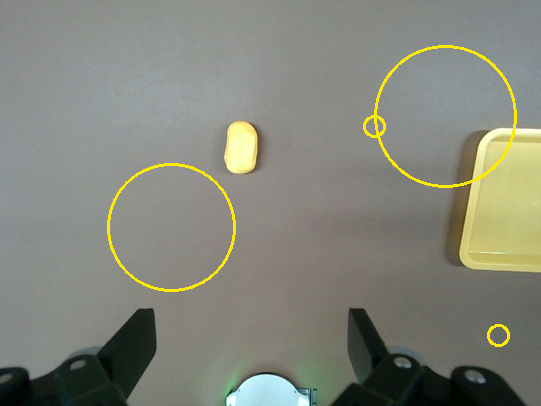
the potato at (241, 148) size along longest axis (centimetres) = 9.1
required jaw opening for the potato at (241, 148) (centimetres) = 5.8
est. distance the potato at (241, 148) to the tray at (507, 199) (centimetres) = 49.8
